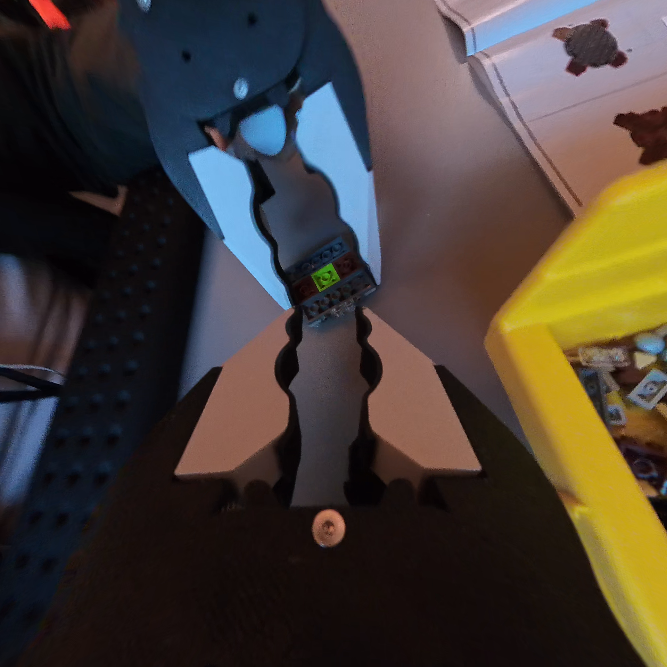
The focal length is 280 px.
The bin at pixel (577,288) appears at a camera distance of 8.7 centimetres.
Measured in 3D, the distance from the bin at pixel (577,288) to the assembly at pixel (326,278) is 13.0 centimetres.
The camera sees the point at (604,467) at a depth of 8.4 centimetres.
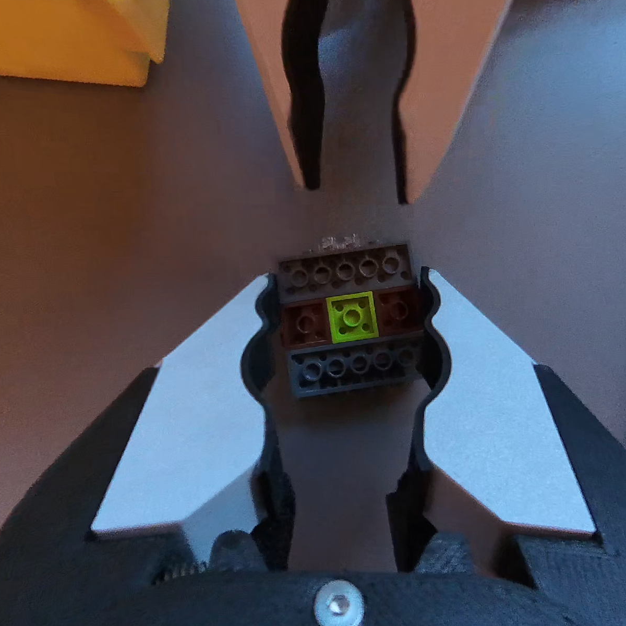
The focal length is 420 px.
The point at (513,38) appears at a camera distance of 15.7 centimetres.
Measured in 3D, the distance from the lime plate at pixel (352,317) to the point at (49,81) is 15.0 centimetres.
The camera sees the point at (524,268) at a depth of 15.0 centimetres.
